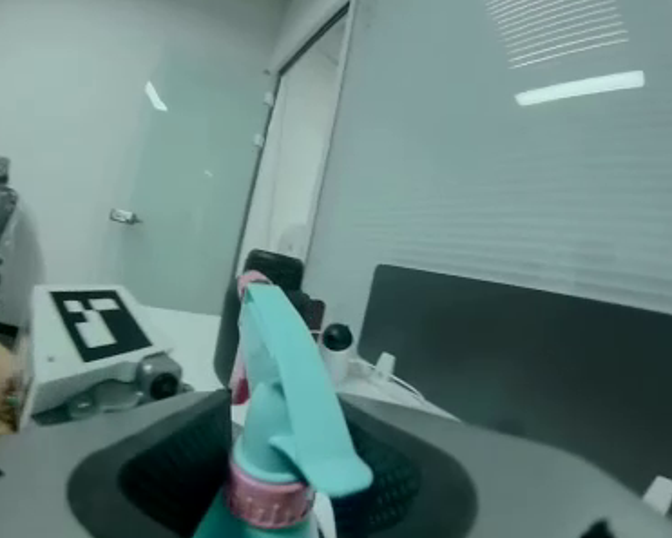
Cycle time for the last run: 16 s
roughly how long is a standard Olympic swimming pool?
50 metres
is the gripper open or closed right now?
Open, around the bottle
Work out how far the surface at <113, 102> is from the surface at <84, 319>. In millimetres, please. Tell me briefly.
Just about 2027 mm.
If you stretched a string from the surface at <214, 189> straight to the point at <187, 336>, how long would it be? In millimetres, please. Tell me briefly.
approx 1478 mm
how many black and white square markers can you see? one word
One
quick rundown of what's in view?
A teal and pink spray bottle, a white box with a black and white marker, a white camera-like device with a dark round top, a dark panel, a door and a glass wall.
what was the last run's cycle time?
16 s
